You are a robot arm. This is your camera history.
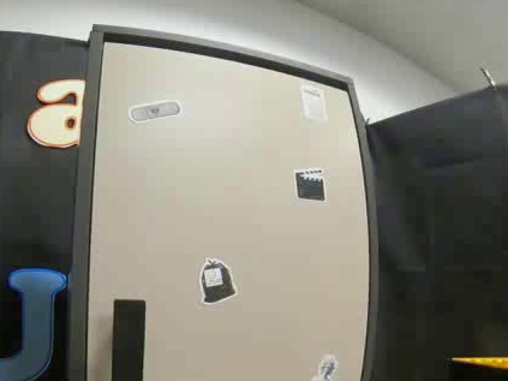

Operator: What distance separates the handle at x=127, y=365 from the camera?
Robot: Maybe 0.298 meters.
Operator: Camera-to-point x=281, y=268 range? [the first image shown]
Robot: Approximately 0.433 meters.
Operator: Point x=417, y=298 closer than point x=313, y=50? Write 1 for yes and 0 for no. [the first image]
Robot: 1
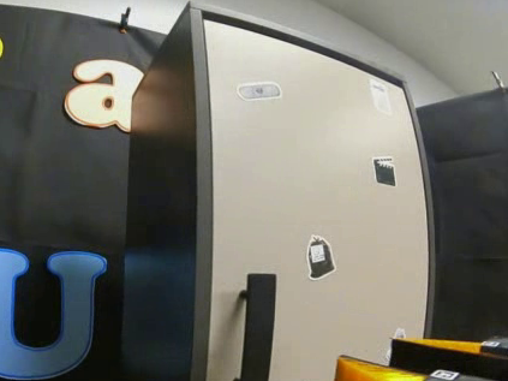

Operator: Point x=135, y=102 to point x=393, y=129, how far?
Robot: Somewhere around 0.458 meters.
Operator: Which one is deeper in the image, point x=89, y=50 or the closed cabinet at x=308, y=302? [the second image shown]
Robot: My answer is point x=89, y=50.
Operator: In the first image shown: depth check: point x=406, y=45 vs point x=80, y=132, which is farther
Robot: Point x=406, y=45.
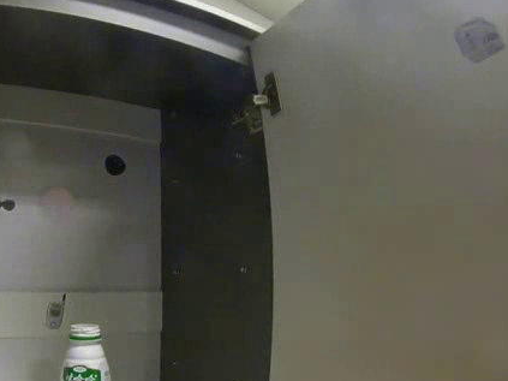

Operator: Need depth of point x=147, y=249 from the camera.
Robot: About 0.627 meters.
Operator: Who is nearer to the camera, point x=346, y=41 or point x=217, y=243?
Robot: Point x=346, y=41 is closer.
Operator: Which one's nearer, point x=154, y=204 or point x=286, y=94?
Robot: Point x=286, y=94, I think.
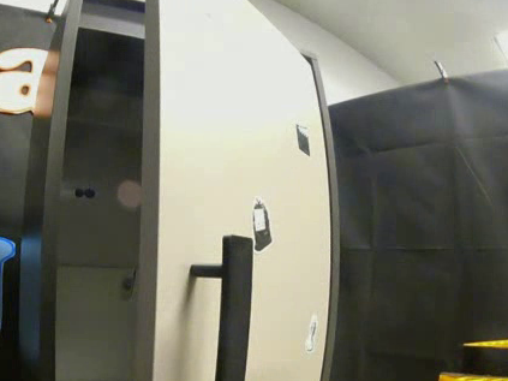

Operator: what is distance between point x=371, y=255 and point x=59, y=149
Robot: ~1.069 meters
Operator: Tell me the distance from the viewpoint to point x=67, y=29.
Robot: Depth: 0.378 meters.
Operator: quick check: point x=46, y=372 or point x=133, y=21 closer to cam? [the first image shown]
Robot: The nearer one is point x=46, y=372.
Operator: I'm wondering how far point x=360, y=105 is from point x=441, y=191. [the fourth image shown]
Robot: Around 0.462 meters.
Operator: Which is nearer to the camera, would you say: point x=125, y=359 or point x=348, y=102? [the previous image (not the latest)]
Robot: Pretty sure it's point x=348, y=102.
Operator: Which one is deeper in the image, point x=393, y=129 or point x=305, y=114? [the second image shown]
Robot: Point x=393, y=129 is more distant.
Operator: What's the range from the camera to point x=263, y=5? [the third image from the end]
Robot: Maybe 1.588 meters.
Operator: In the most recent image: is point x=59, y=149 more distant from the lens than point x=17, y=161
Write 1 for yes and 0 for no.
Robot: 0
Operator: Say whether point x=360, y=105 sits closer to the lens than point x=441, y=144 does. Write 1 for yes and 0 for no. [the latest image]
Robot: 0
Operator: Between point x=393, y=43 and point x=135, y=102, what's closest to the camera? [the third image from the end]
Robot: The closer one is point x=135, y=102.
